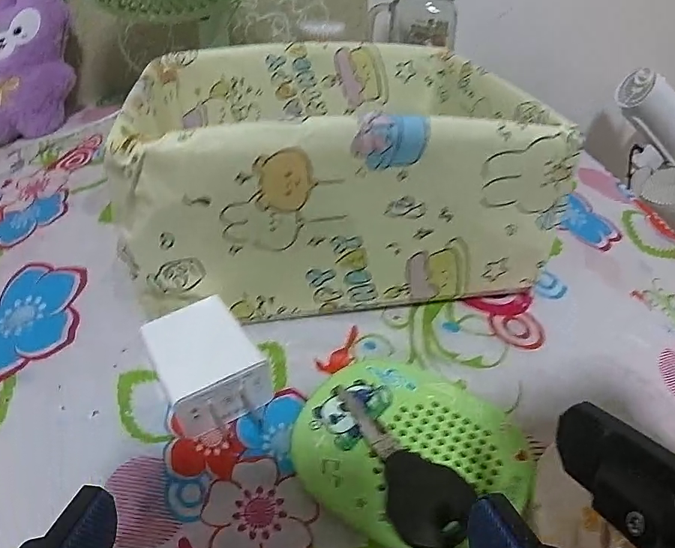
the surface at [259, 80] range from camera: 0.27 m
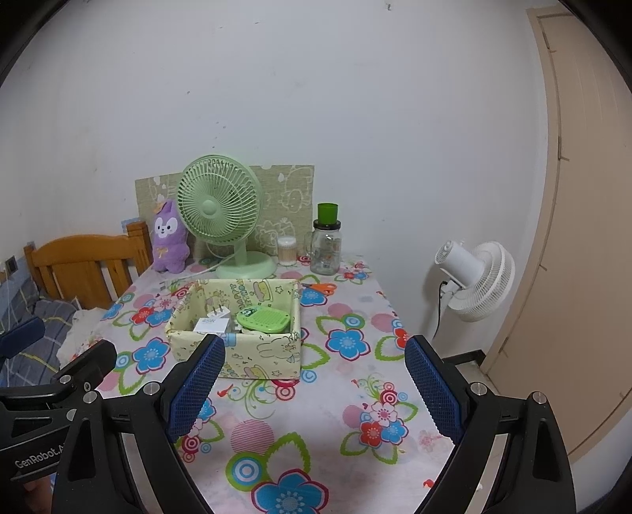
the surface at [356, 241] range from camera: 0.78 m
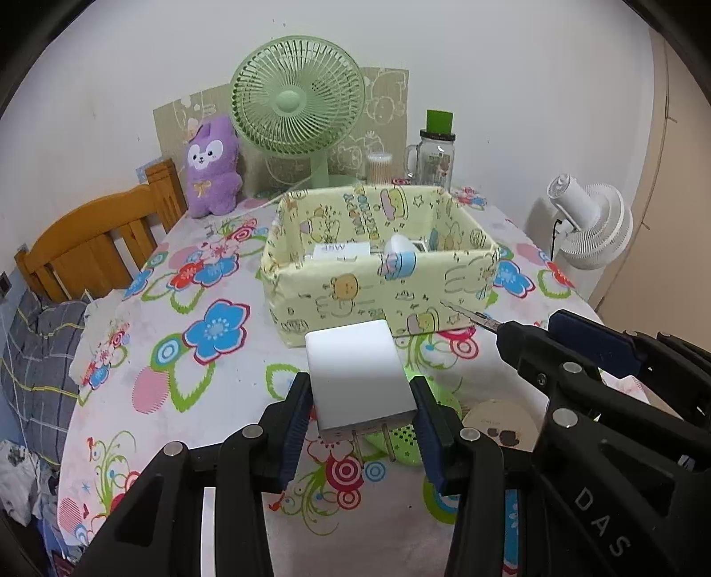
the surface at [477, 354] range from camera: 0.25 m
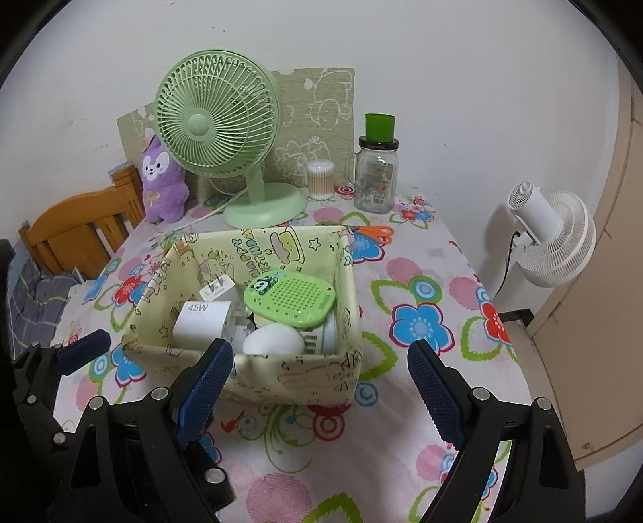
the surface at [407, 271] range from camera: 0.34 m
